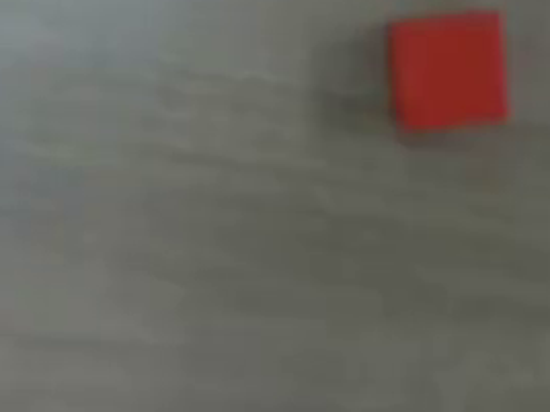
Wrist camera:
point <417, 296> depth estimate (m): 0.33
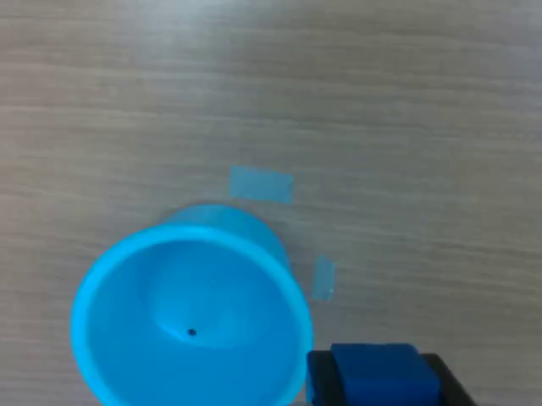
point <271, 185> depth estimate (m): 0.27
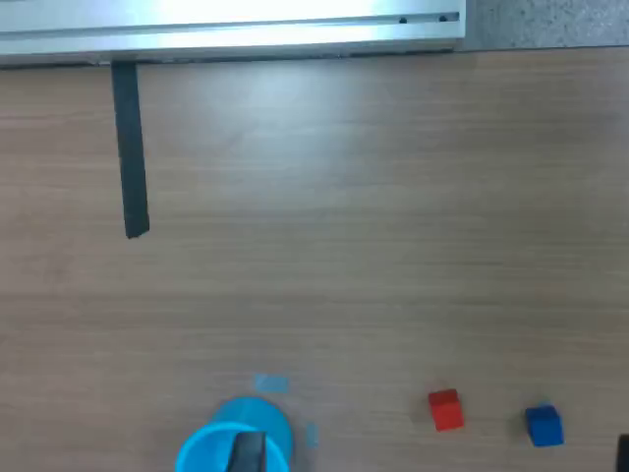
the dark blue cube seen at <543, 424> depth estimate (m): 0.53
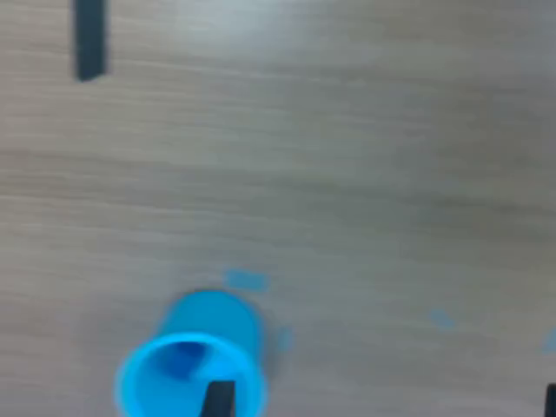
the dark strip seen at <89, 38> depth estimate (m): 0.36
